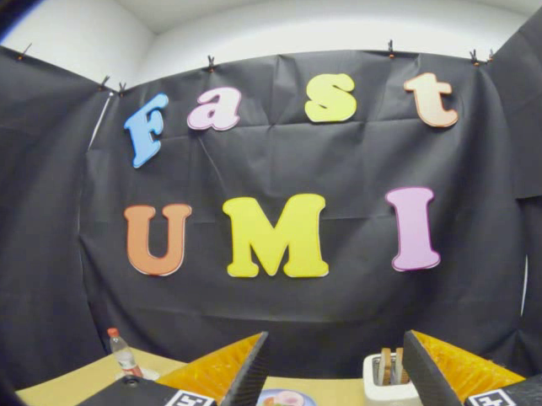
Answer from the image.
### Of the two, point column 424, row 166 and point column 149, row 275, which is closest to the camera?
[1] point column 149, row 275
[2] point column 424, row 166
[2]

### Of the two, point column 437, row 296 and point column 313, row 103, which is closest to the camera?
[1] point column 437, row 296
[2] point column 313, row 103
[1]

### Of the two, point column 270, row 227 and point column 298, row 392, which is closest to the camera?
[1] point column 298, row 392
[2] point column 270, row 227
[1]

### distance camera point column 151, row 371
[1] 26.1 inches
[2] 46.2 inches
[1]

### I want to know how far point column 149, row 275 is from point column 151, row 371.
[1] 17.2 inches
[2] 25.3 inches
[1]

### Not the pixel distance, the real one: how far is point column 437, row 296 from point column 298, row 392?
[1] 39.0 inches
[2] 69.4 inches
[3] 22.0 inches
[3]

